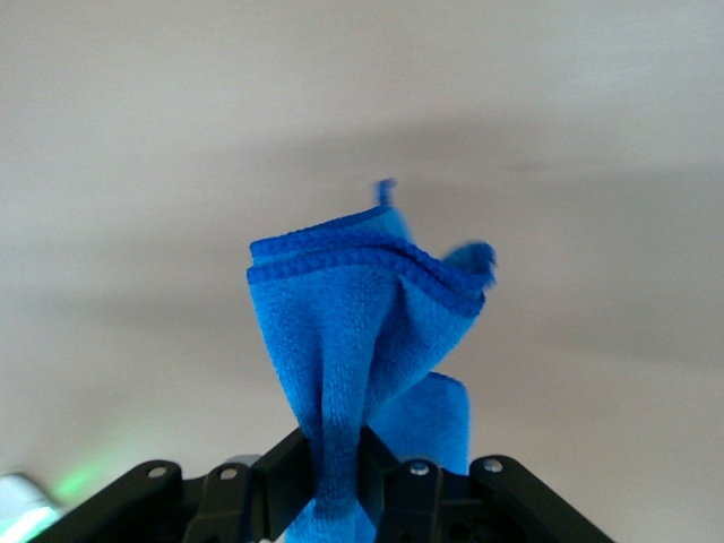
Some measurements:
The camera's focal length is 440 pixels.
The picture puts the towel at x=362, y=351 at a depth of 0.13 m.
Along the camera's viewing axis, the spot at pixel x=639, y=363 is 0.37 m out.
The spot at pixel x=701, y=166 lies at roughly 0.30 m from the camera.
